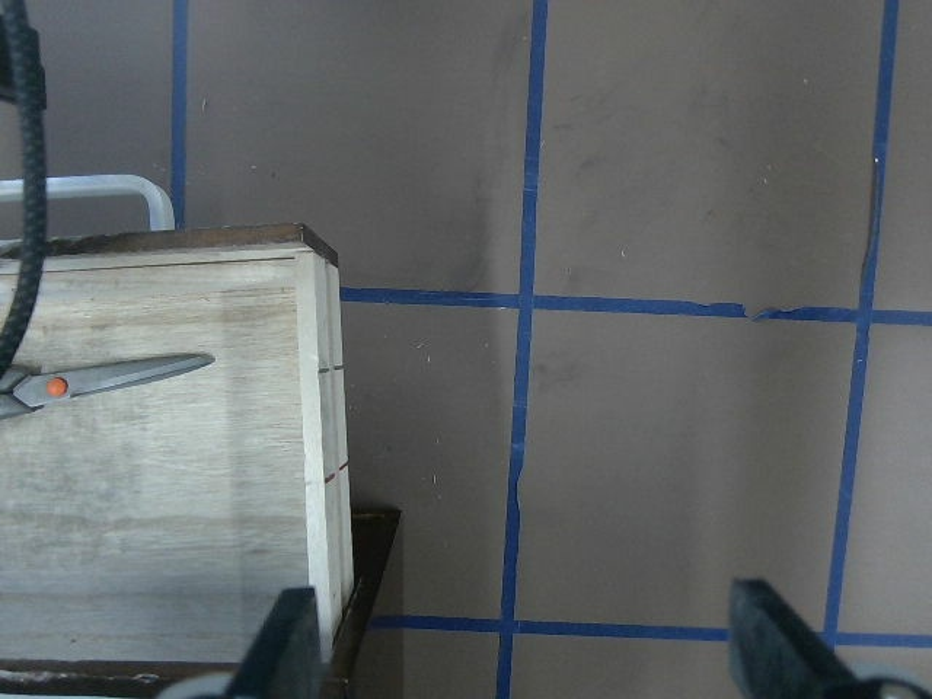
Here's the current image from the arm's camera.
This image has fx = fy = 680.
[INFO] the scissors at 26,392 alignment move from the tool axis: left: 25cm, up: 2cm
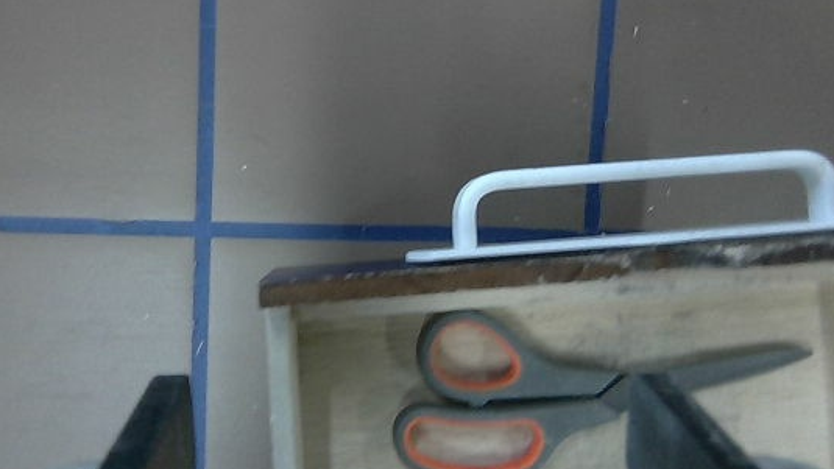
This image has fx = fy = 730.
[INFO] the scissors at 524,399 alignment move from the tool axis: right: 6cm, down: 9cm
